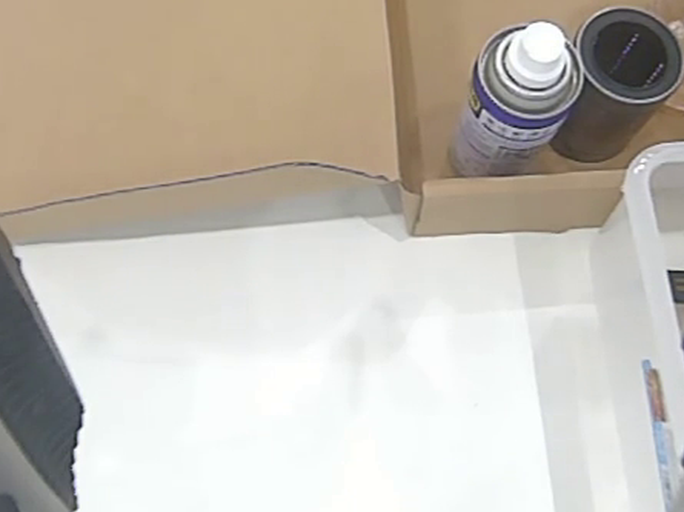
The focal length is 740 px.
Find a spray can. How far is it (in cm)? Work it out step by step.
Pixel: (529, 68)
Opposite edges: (471, 89), (566, 116)
Size in pixels = sqrt((566 - 471)^2 + (116 - 89)^2) = 99 px
True size: about 4.0 cm
Distance from the camera = focal length * true size / size in pixels = 740 * 4.0 / 99 = 29.9 cm
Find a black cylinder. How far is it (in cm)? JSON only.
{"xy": [632, 57], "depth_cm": 34.0}
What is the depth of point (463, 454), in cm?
33.8
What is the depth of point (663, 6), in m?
0.357
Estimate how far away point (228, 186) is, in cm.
29.8
